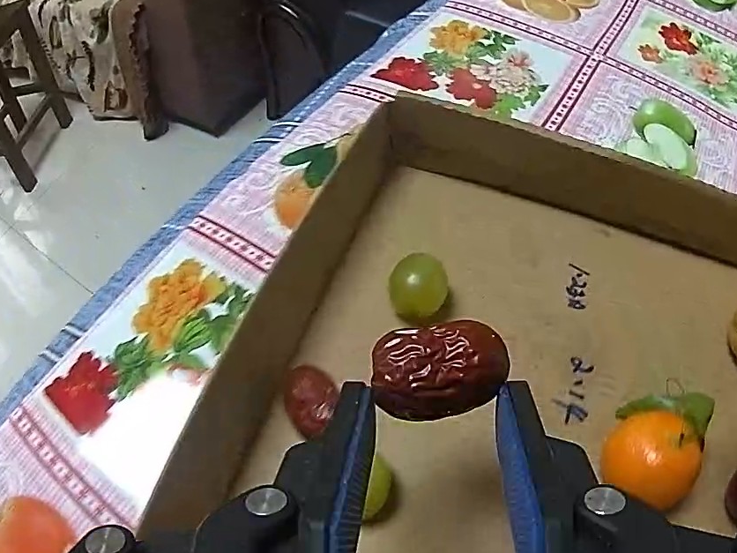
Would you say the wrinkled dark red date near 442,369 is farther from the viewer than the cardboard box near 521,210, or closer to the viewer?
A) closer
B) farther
A
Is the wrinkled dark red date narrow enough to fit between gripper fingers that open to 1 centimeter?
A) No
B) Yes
A
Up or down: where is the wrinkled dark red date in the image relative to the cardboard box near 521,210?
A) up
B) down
B
